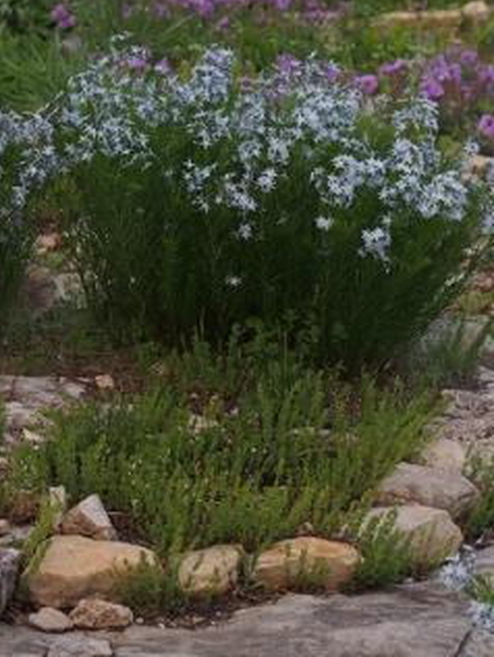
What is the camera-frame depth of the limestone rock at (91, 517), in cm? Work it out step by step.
Opposite edges: (59, 530), (116, 530)
Real span parallel to the image plane ~ 16.5 cm
Span in the image = 116 - 59 = 57 px
Focal length ~ 3540 px
Depth = focal length * real span / span in the image = 3540 * 16.5 / 57 = 1024.7 cm
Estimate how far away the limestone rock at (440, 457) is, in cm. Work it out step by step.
Opposite edges: (419, 454), (467, 454)
Real span parallel to the image plane ~ 15.5 cm
Span in the image = 467 - 419 = 48 px
Depth = focal length * real span / span in the image = 3540 * 15.5 / 48 = 1143.1 cm
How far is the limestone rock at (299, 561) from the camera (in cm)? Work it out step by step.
Opposite edges: (254, 562), (360, 563)
Real span parallel to the image plane ~ 30.1 cm
Span in the image = sqrt((360 - 254)**2 + (563 - 562)**2) = 106 px
Depth = focal length * real span / span in the image = 3540 * 30.1 / 106 = 1005.2 cm
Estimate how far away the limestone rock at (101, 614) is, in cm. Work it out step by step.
Opposite edges: (68, 614), (133, 614)
Real span parallel to the image plane ~ 17.7 cm
Span in the image = 133 - 68 = 65 px
Depth = focal length * real span / span in the image = 3540 * 17.7 / 65 = 964.0 cm
